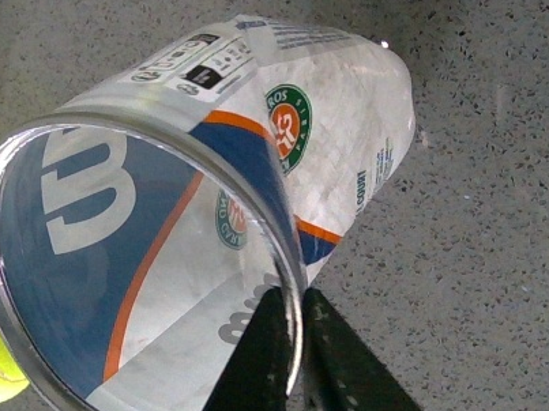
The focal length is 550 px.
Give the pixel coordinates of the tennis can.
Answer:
(210, 230)

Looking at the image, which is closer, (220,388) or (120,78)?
(220,388)

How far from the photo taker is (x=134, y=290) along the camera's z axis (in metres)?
0.135

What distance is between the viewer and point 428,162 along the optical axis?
284mm

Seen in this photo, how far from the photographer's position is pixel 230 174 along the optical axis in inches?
3.75

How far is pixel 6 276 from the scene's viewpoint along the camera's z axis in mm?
123

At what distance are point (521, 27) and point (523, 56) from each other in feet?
0.044

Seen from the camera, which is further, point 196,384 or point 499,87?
point 499,87

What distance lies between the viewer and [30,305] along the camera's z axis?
0.416 feet

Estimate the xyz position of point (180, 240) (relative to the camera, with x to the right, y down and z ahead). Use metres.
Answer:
(-0.024, 0.009, 0.140)

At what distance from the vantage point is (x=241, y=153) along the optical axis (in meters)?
0.102

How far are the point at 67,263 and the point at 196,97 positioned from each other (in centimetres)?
5.5

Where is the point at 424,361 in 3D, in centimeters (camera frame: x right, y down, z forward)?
(8.1, 8.4, 30.1)

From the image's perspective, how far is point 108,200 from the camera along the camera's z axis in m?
0.132

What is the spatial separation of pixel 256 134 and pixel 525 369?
0.236 m

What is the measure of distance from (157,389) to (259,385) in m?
0.063

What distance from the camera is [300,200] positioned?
0.458ft

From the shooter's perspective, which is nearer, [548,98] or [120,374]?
[120,374]
